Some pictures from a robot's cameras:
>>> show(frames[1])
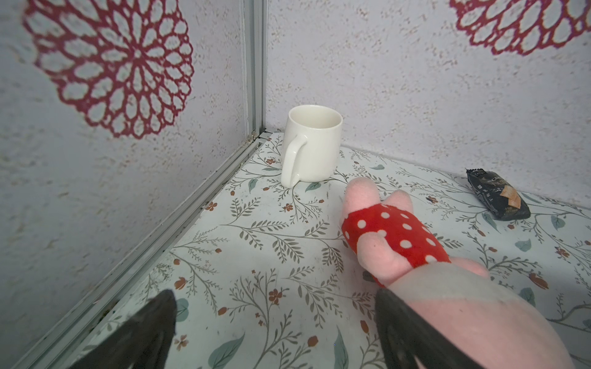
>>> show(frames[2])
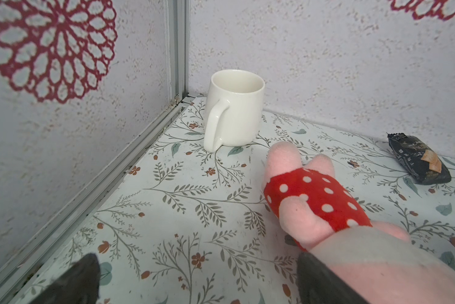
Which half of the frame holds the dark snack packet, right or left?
Right

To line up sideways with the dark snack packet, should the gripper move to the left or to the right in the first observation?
Right

